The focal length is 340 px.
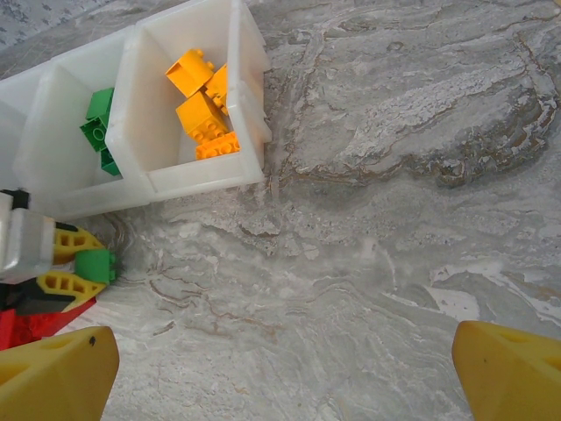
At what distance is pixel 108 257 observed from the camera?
329mm

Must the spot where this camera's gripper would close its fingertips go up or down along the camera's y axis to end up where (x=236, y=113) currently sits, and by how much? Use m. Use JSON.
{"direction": "up", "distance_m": 0.110}

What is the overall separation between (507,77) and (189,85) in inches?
11.09

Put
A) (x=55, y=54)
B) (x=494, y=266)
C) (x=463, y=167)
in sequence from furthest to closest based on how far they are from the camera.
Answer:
1. (x=55, y=54)
2. (x=463, y=167)
3. (x=494, y=266)

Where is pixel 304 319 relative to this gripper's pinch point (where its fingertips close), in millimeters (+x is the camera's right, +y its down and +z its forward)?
(16, 48, 169)

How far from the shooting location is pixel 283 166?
317 mm

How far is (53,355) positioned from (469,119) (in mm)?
297

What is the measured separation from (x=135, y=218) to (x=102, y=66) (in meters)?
0.18

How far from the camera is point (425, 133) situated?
0.28 meters

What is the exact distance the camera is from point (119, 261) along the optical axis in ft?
1.15

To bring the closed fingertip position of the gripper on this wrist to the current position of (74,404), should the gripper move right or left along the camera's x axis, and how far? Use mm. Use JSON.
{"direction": "left", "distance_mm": 48}

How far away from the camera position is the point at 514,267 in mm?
224

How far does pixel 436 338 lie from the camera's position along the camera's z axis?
0.23m

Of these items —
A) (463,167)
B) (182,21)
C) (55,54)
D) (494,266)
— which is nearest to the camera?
(494,266)

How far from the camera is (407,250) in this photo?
9.94 inches

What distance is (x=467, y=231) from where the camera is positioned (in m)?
0.24

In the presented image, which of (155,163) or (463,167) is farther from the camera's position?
(155,163)

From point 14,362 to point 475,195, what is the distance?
269mm

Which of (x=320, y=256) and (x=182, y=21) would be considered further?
(x=182, y=21)

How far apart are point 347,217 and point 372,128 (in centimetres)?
8.3

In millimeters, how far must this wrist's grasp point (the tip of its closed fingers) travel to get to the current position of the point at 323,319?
173

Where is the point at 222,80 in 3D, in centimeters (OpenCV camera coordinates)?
(-5.8, -12.8, 33.5)

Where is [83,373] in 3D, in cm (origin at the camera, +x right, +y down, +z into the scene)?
(-4.7, 3.8, 8.0)

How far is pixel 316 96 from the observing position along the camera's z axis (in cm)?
33.2

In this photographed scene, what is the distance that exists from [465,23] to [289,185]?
0.695 ft

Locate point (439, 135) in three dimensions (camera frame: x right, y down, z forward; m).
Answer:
(0.127, -0.061, 0.273)

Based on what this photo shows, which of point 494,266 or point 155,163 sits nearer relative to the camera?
point 494,266
